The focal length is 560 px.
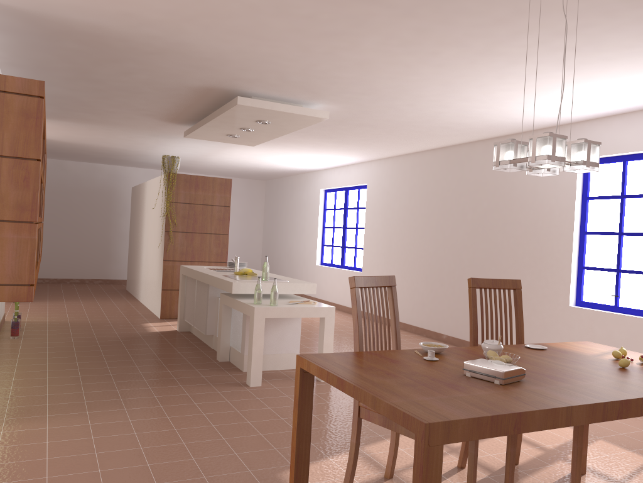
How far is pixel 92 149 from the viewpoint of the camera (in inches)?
370

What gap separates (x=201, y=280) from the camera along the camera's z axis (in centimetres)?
587

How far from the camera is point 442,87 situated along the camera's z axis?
14.7ft

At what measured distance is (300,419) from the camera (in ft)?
7.65

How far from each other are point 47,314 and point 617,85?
7.10 m

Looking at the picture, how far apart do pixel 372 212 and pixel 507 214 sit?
2.90 meters

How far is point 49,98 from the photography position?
570 cm

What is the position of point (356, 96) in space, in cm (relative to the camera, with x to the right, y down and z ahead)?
(31, -128, 492)

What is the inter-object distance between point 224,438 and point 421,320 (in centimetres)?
460

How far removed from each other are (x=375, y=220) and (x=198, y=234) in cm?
272

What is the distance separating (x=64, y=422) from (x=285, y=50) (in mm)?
2798

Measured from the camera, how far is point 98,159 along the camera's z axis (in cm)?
1080

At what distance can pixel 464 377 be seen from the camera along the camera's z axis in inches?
83.4

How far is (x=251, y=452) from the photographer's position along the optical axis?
316 cm

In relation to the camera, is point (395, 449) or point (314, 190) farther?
point (314, 190)

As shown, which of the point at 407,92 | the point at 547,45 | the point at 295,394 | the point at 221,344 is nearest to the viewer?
the point at 295,394

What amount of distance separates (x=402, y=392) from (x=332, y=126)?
482 cm

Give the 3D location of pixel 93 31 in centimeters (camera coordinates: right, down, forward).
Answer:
(-149, -137, 365)

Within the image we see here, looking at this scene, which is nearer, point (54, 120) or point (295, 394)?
point (295, 394)

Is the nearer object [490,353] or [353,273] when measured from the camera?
[490,353]

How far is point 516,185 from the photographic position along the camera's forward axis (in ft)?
20.0

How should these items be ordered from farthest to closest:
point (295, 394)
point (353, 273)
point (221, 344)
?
point (353, 273)
point (221, 344)
point (295, 394)

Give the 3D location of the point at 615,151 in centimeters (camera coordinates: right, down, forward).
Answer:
(267, -81, 505)
